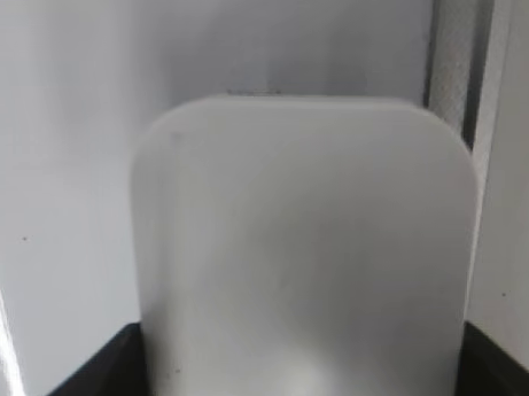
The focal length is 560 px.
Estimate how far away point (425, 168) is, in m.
0.101
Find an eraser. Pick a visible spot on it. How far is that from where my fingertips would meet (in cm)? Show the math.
Where the fingertips would meet: at (296, 359), depth ≈ 12.1 cm
Eraser: at (300, 217), depth ≈ 10.4 cm
Ahead = object depth − fingertip depth = 10.4 − 12.1 = -1.7 cm
Right of the fingertips ≈ 0.1 cm
Down from the fingertips ≈ -3.0 cm
Straight-line distance = √(ahead² + right² + down²) = √((-1.7)² + 0.1² + (-3.0)²) = 3.4 cm
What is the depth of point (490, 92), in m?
0.148
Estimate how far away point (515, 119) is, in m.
0.151
